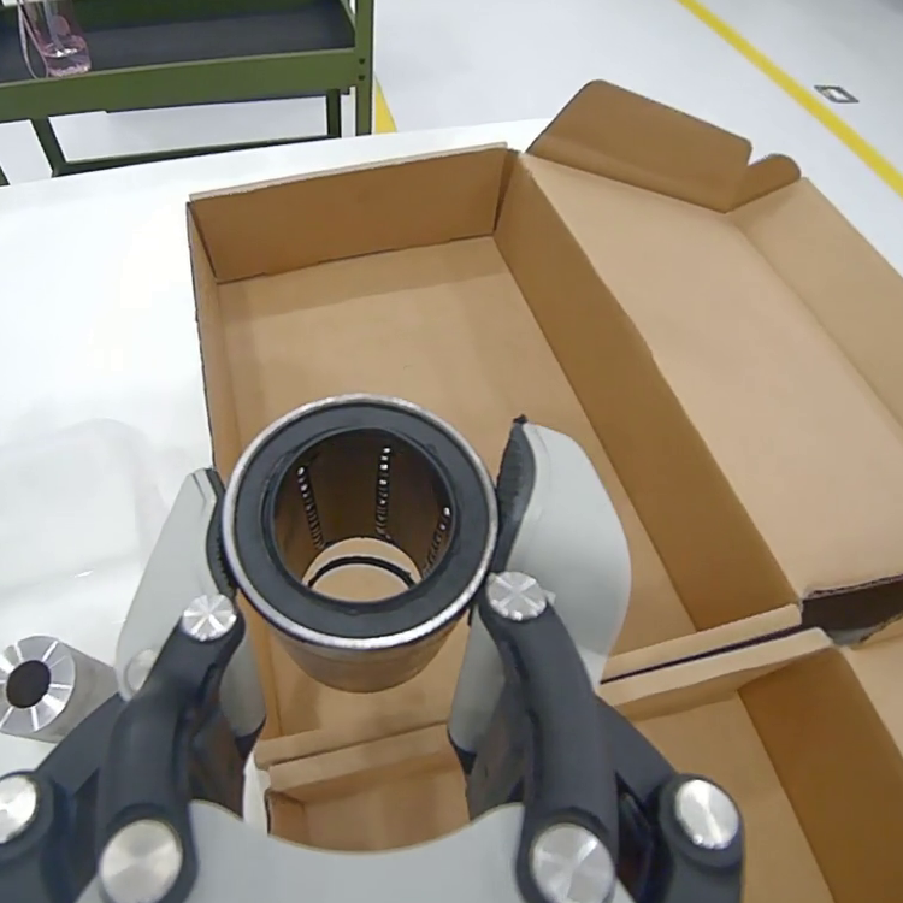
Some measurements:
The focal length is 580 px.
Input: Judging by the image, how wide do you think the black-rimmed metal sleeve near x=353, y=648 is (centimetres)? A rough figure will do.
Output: 5 centimetres
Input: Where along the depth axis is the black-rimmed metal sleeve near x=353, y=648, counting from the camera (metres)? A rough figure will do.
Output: 0.10 metres
